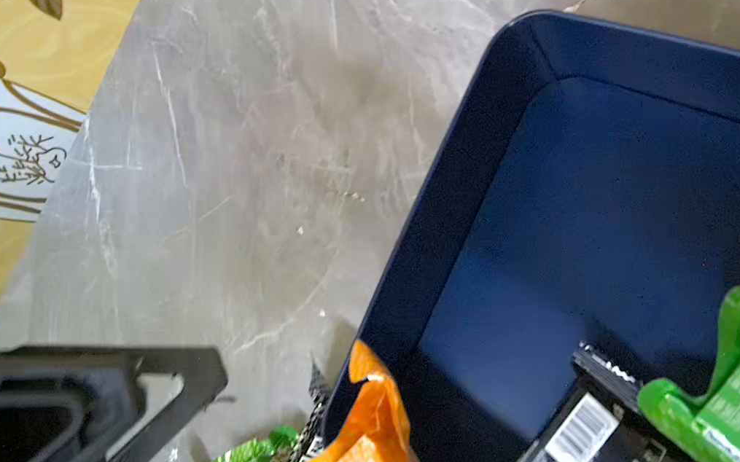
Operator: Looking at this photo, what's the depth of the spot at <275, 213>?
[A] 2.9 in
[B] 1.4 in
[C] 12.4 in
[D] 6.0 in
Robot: C
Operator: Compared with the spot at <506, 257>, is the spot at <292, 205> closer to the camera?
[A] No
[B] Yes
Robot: A
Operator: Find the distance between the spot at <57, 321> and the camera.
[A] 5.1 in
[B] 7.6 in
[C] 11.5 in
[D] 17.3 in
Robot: D
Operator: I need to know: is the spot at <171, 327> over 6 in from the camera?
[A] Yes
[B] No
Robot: A
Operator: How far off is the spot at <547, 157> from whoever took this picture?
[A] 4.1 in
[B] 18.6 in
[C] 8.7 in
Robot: C
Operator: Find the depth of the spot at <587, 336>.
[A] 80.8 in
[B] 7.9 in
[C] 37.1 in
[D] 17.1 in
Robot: B
